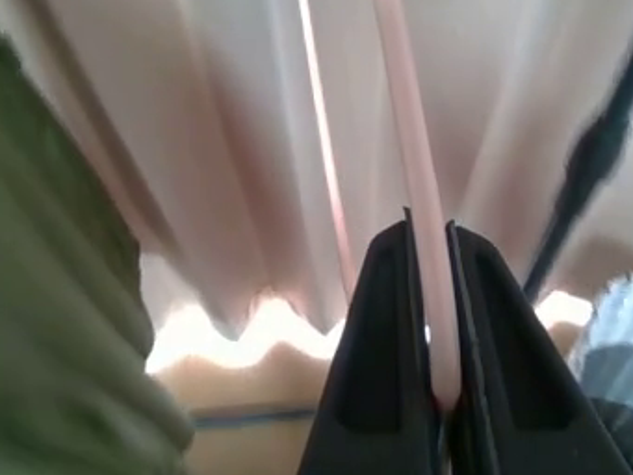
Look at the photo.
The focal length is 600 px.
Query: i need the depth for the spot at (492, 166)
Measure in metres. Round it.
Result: approx. 0.74m
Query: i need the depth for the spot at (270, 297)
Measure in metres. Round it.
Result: approx. 1.10m
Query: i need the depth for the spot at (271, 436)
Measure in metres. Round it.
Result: approx. 1.06m
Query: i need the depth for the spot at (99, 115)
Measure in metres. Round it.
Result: approx. 0.66m
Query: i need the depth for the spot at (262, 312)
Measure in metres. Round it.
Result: approx. 1.12m
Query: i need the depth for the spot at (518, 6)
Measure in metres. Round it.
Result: approx. 0.54m
